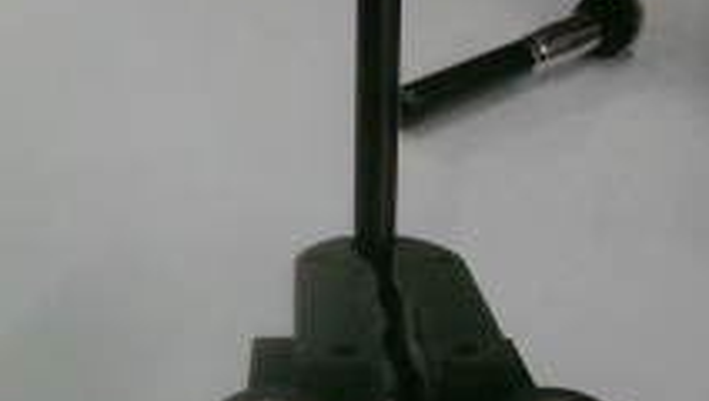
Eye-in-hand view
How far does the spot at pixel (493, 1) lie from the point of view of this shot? approx. 37.9 cm
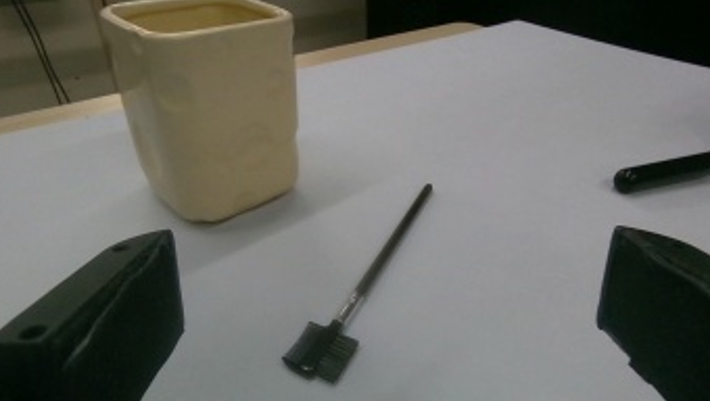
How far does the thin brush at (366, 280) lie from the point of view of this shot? approx. 23.0 cm
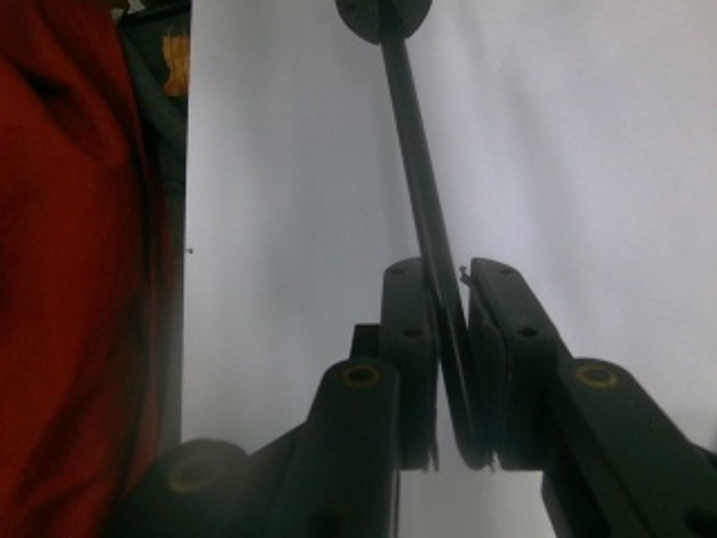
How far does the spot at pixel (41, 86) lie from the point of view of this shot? approx. 25.9 cm
